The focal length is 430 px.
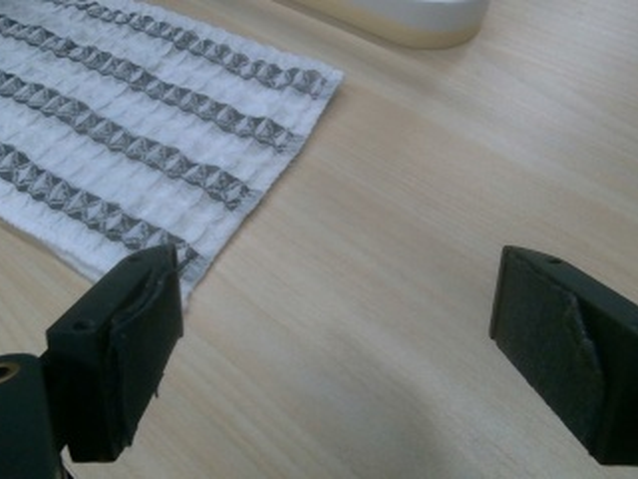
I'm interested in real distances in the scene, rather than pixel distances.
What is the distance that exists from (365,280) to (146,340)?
93mm

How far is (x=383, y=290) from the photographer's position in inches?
6.06

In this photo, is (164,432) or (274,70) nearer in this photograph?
(164,432)

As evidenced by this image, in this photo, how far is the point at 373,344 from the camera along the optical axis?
14.4 centimetres

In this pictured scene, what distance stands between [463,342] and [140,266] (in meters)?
0.107

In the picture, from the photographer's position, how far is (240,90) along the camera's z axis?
205mm

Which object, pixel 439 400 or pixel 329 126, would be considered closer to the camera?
pixel 439 400

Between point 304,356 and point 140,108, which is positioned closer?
point 304,356

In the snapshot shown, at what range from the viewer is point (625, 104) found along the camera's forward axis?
0.676 ft

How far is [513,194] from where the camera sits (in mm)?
177

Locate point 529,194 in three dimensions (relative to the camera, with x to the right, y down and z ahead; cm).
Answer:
(8.4, -1.8, 17.7)

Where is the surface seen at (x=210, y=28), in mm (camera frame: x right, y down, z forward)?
(-59, -113, 230)

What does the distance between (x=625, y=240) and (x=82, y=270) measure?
0.659 ft

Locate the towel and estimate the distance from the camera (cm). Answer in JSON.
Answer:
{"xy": [92, 128], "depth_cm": 19.0}

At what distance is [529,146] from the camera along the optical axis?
191 mm

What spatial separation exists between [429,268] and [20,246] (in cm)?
15.4

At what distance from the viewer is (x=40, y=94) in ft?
0.659

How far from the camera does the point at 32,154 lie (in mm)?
182
